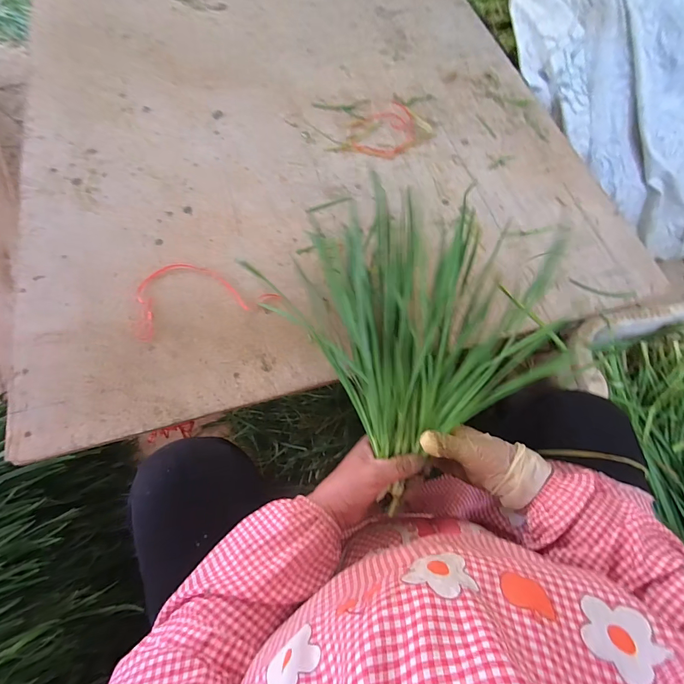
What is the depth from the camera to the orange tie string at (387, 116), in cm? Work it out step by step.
Opposite edges: (350, 141), (416, 141)
True span parallel to the image plane ~ 11.7 cm
Span in pixels = 416 - 350 = 66 px
Focal length ~ 350 px
Distance = focal length * true span / span in pixels = 350 * 11.7 / 66 = 62.0 cm
